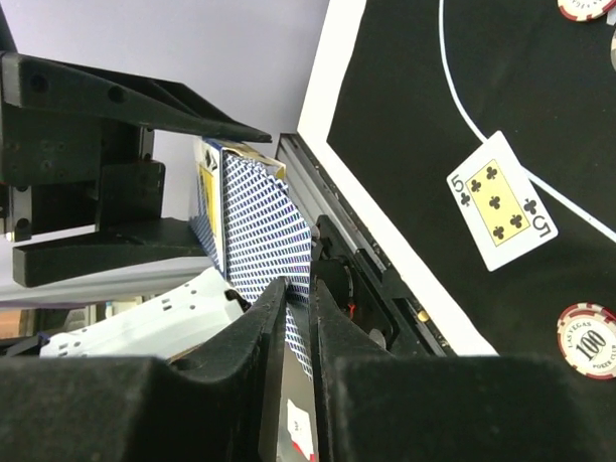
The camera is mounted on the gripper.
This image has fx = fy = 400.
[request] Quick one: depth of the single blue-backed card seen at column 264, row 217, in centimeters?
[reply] Its depth is about 15.6 centimeters.
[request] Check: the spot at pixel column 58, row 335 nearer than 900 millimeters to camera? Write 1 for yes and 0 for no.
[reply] 1
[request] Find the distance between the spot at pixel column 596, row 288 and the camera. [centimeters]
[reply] I'd say 23.2 centimeters.
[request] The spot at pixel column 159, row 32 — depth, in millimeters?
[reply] It's 494 millimeters away.
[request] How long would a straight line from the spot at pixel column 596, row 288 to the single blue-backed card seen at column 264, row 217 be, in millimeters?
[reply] Estimated: 209 millimeters.
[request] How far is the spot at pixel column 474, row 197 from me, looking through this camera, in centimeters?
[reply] Roughly 31.0 centimeters from the viewpoint.
